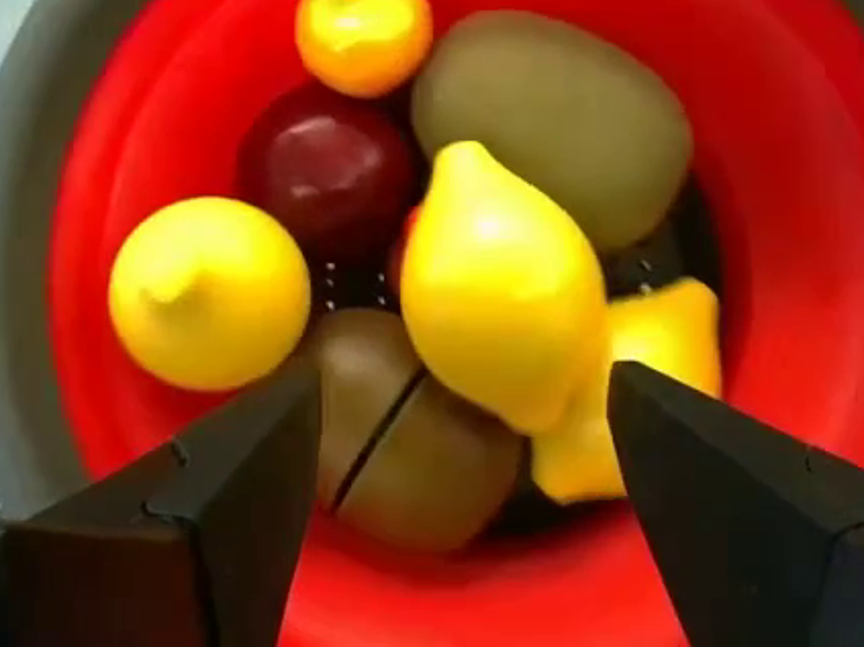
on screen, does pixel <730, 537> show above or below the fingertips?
below
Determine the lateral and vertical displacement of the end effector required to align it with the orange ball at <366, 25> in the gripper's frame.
left 1.9cm, up 6.0cm
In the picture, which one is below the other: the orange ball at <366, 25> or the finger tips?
the finger tips
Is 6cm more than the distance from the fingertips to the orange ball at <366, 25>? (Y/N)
N
